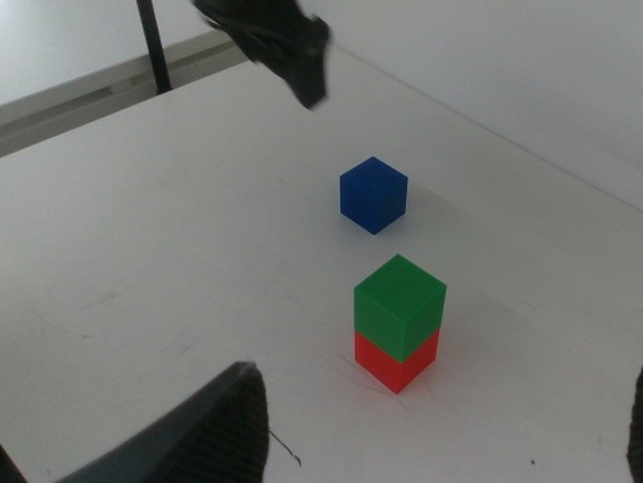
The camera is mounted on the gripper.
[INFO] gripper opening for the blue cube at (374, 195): 75 millimetres.
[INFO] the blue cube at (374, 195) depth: 600 millimetres.
